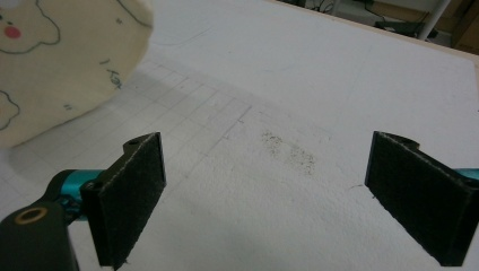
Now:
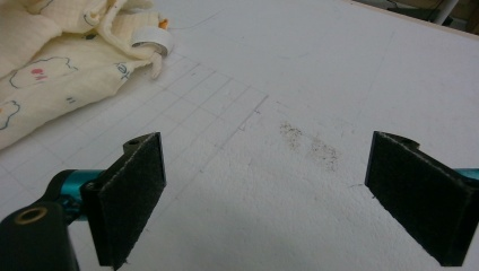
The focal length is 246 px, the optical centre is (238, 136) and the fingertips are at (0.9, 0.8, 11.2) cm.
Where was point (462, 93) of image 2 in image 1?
[433, 102]
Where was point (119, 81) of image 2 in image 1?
[113, 91]
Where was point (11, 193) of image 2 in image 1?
[7, 199]
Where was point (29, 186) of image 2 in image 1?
[25, 193]
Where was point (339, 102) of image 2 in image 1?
[318, 111]
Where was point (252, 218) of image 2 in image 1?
[233, 219]
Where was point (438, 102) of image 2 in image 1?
[410, 110]
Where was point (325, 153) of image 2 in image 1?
[303, 158]
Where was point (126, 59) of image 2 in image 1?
[120, 70]
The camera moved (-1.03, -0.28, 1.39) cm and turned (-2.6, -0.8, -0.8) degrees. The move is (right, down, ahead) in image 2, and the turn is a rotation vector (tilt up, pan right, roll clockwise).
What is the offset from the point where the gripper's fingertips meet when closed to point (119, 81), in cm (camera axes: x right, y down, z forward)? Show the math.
Match in image 1: (113, 91)
Lens distortion: small
With the camera's turn undone = (113, 91) rotated by (2.6, 0.8, 0.8) degrees = (117, 78)
Shift in y = 78 - 81 = -3 px, too small to triangulate
Depth by eye ≈ 20.4 cm
Right of the camera = (x - centre x) · depth / focal length = (119 - 238) · 20.4 / 246 = -9.9 cm
Down from the camera = (y - centre y) · depth / focal length = (81 - 136) · 20.4 / 246 = -4.6 cm
Offset = (right, down, depth) - fingertips = (-9.9, -4.6, 20.4) - (0.9, 0.8, 11.2) = (-10.8, -5.4, 9.2) cm
Would the fingertips close on that exact spot? no
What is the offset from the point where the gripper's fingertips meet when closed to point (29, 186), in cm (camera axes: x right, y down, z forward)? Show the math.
Match in image 1: (25, 193)
Lens distortion: small
With the camera's turn undone = (25, 193) rotated by (2.6, 0.8, 0.8) degrees = (32, 178)
Shift in y = 178 - 186 = -8 px, too small to triangulate
Depth by eye ≈ 15.2 cm
Right of the camera = (x - centre x) · depth / focal length = (29 - 238) · 15.2 / 246 = -12.9 cm
Down from the camera = (y - centre y) · depth / focal length = (186 - 136) · 15.2 / 246 = 3.1 cm
Offset = (right, down, depth) - fingertips = (-12.9, 3.1, 15.2) - (0.9, 0.8, 11.2) = (-13.8, 2.3, 4.0) cm
Would the fingertips close on that exact spot? no
